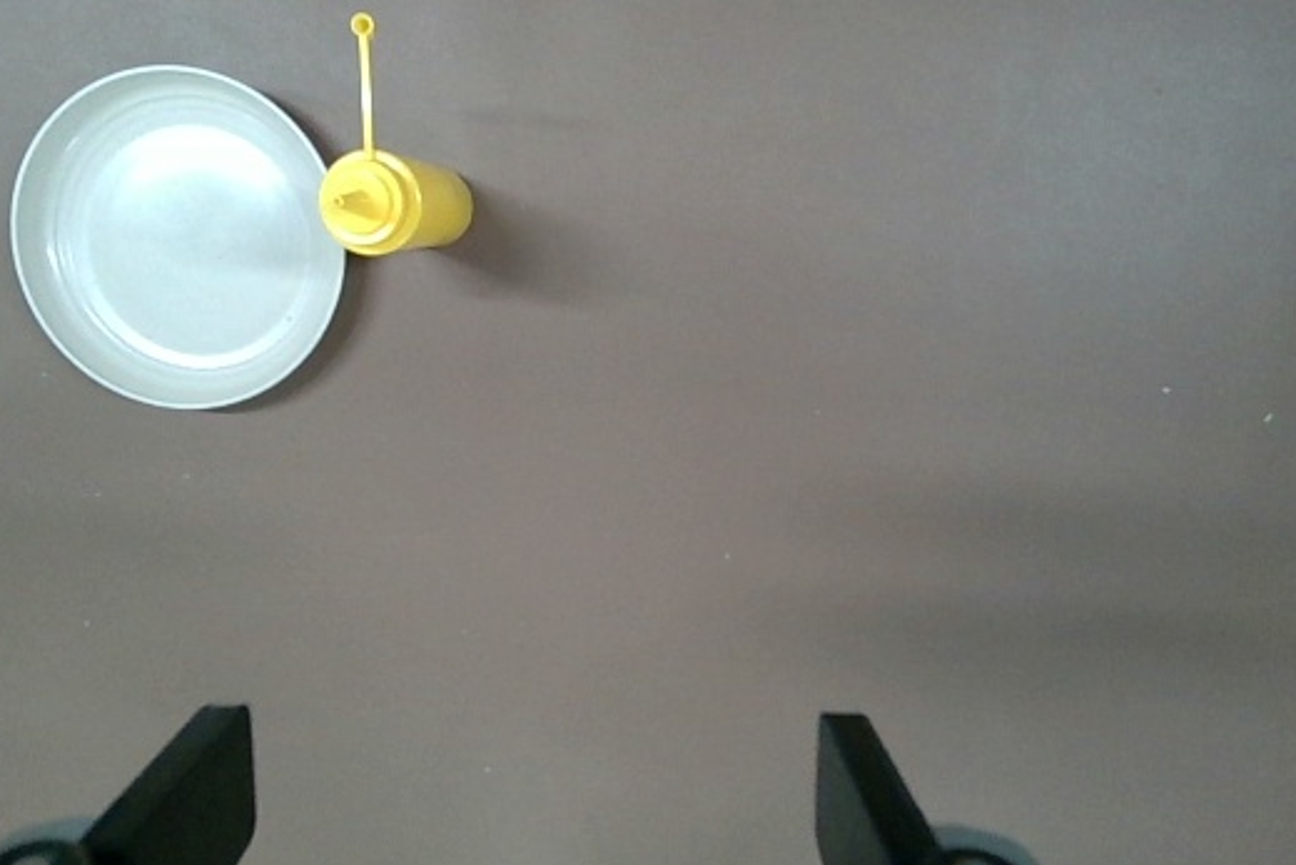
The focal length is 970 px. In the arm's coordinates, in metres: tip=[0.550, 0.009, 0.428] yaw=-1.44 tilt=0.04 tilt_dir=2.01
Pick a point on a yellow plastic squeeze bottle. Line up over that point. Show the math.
Yellow plastic squeeze bottle: pixel (387, 203)
Going straight down, the gripper lands at: (610, 392)
Offset right in the image ≈ -0.094 m
Offset up in the image ≈ 0.105 m
Image right, in the arm's axes = (cos(yaw), sin(yaw)) = (cos(-1.44), sin(-1.44)) = (0.130, -0.991)
Image up, in the arm's axes = (-sin(yaw), cos(yaw)) = (0.991, 0.130)
Move = offset right × image right + offset up × image up = -0.094 × (0.130, -0.991) + 0.105 × (0.991, 0.130) = (0.092, 0.107) m
Goal = tip + move = (0.550, 0.009) + (0.092, 0.107) = (0.642, 0.116) m
Distance to move = √(0.092² + 0.107²) = 0.141 m
Lined up before moving (within 0.02 m)? 0.141 ≥ 0.02, so no
